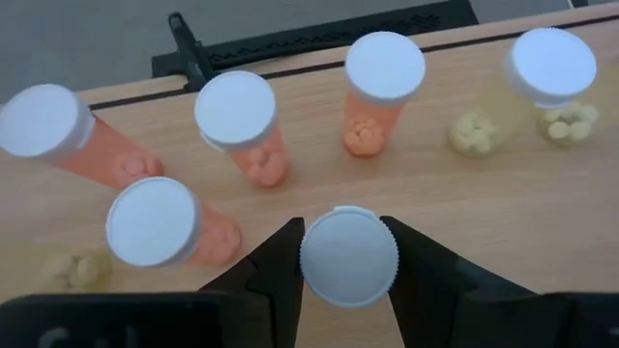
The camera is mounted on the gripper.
### How wide is the white-capped bottle at (349, 256), so I know how far to open the claw, in mm?
27

### Find the distance between the white-capped bottle at (349, 256) and the camera. [mm]
85

